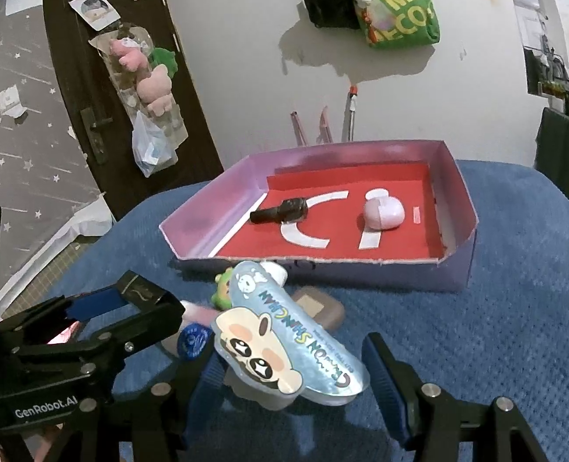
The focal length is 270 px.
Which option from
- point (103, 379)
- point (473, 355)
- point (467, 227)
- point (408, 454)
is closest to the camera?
point (103, 379)

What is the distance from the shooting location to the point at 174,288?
0.300 metres

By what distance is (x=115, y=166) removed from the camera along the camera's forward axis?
955 mm

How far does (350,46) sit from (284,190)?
3.358 ft

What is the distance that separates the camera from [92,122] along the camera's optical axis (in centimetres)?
83.3

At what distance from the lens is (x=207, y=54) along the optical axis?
1.234m

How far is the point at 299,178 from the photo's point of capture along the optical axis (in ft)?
1.373

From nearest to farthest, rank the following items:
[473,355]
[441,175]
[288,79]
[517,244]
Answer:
[473,355] → [517,244] → [441,175] → [288,79]

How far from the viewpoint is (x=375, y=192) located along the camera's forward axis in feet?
1.170

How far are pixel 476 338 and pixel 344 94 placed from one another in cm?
126.8

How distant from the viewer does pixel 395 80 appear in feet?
3.371

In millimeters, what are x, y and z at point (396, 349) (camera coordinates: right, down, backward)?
(78, 80, -161)

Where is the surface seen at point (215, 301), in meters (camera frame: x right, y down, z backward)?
(-0.062, 0.062, -0.229)

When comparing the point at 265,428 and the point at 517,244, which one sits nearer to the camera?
the point at 265,428

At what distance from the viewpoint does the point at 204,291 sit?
0.914 ft

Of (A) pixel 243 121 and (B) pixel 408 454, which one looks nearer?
(B) pixel 408 454

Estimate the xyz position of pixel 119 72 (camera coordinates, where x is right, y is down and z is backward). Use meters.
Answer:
(-0.727, -0.732, -0.875)

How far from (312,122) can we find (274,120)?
0.673 feet

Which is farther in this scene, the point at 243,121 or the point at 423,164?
the point at 243,121

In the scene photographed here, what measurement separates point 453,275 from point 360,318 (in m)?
0.082

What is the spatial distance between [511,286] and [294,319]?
0.199 metres

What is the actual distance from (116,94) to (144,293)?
1212mm

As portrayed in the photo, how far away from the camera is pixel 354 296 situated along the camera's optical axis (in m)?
0.214
